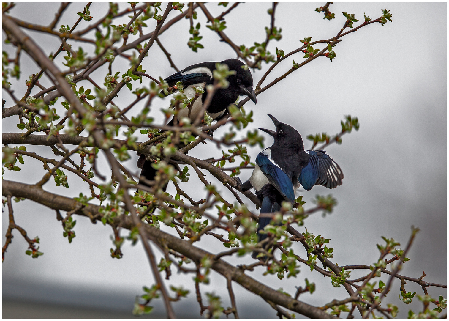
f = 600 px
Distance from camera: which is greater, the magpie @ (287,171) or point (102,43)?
The more distant is the magpie @ (287,171).
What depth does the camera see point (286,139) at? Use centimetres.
It's about 136.4 cm away.
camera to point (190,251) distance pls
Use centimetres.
About 87.4 cm.
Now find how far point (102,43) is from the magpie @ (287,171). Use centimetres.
Around 58.7 cm, point to point.
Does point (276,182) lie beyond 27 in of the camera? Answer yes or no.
yes
